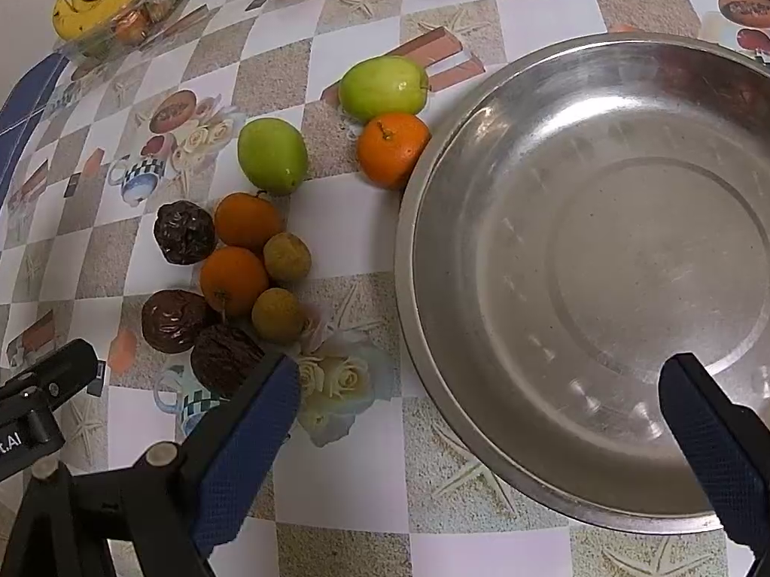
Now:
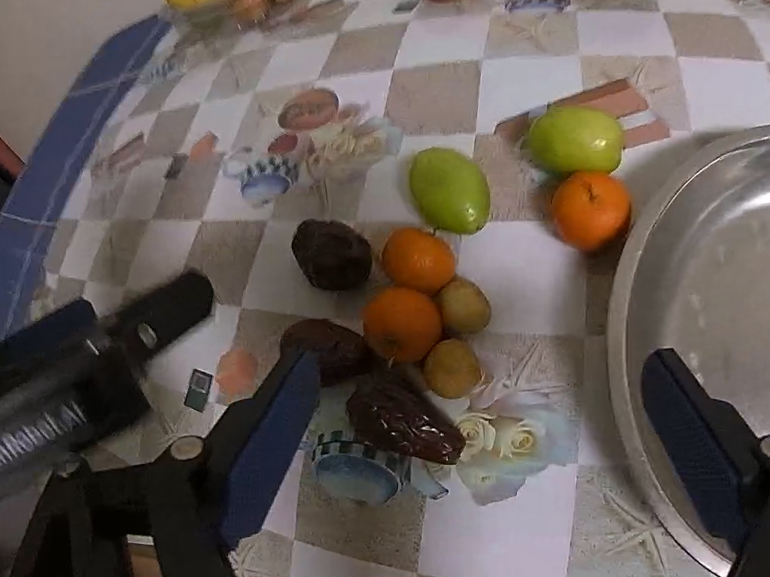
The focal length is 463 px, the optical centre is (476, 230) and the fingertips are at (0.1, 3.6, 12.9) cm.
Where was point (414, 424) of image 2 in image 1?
[242, 368]
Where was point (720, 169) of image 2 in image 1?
[517, 87]
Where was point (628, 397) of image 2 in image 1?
[417, 317]
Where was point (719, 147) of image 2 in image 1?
[518, 66]
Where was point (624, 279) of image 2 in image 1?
[409, 207]
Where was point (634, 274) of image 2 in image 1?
[421, 202]
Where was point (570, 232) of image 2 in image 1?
[372, 173]
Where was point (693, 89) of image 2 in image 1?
[510, 24]
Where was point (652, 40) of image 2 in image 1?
out of view
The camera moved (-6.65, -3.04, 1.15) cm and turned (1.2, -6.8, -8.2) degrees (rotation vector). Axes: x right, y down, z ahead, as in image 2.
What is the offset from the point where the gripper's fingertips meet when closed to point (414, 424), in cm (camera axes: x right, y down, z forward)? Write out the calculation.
Same point in image 1: (242, 368)
Lens distortion: too large to triangulate
Estimated depth: about 18.6 cm
Right of the camera: about -2.7 cm
Down from the camera: about 8.4 cm
Offset = (right, down, depth) - fingertips = (-2.7, 8.4, 18.6) - (0.1, 3.6, 12.9) = (-2.8, 4.8, 5.7) cm
Is that point where the fingertips would close? no
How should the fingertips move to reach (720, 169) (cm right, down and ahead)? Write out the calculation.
Same point in image 1: (517, 87)
Lens distortion: too large to triangulate
Estimated depth: about 21.5 cm
Right of the camera: about 12.7 cm
Down from the camera: about -3.2 cm
Offset = (right, down, depth) - fingertips = (12.7, -3.2, 21.5) - (0.1, 3.6, 12.9) = (12.6, -6.8, 8.6) cm
Is that point where the fingertips would close? no
